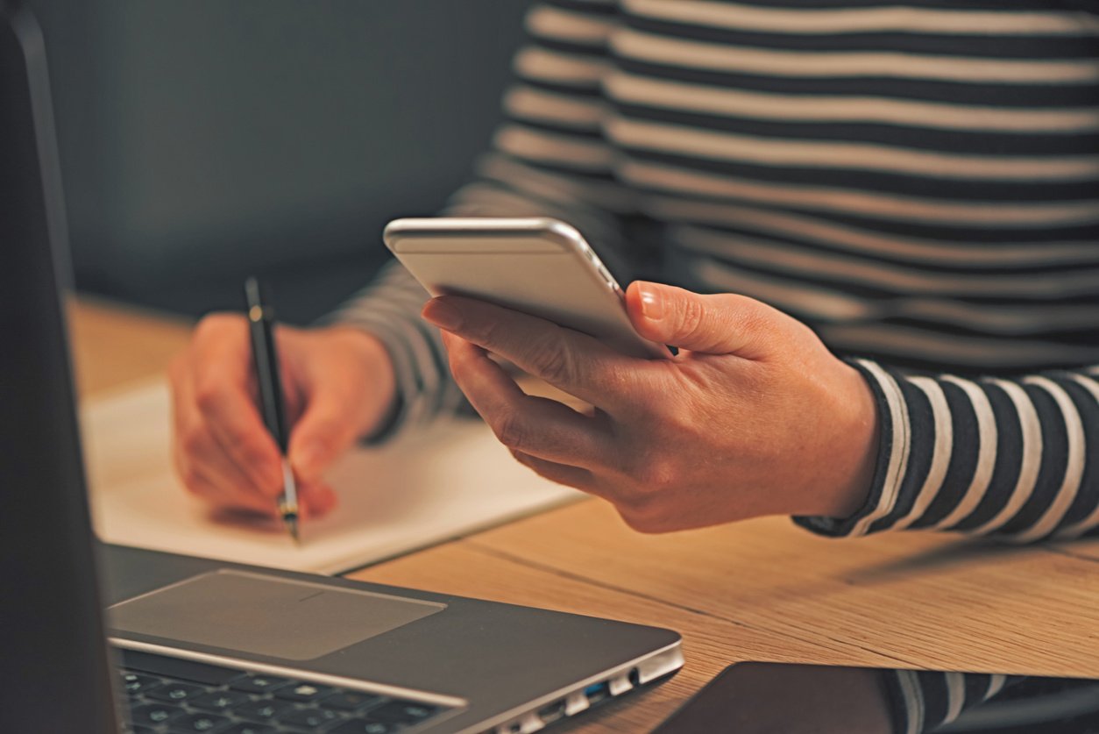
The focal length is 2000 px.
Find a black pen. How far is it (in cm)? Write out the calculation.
Pixel: (271, 396)
Endpoints: (253, 277), (297, 542)
Apparent size = sqrt((297 - 253)^2 + (542 - 277)^2) = 269 px
Real size ≈ 12.5 cm
Depth = focal length * real size / apparent size = 2000 * 12.5 / 269 = 92.9 cm
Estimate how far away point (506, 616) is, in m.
0.705
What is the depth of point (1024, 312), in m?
1.075
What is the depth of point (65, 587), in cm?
55.9
